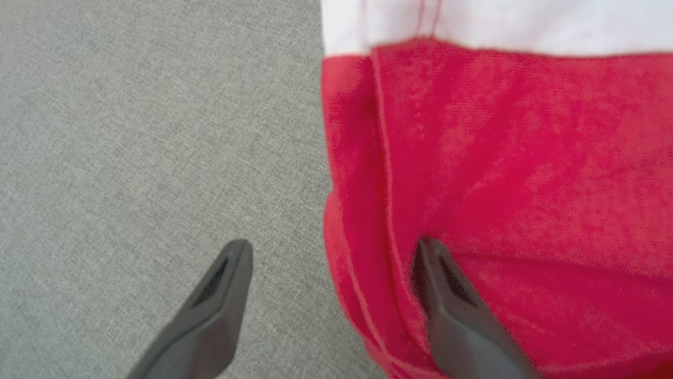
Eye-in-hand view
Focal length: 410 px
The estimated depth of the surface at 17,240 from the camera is eight inches.
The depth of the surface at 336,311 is six inches.
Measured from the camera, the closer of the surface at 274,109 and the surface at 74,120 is the surface at 274,109.
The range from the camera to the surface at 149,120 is eight inches.
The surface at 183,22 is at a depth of nine inches.
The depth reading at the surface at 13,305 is eight inches.
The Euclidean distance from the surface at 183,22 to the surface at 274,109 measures four inches.
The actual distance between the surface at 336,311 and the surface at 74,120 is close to eight inches.
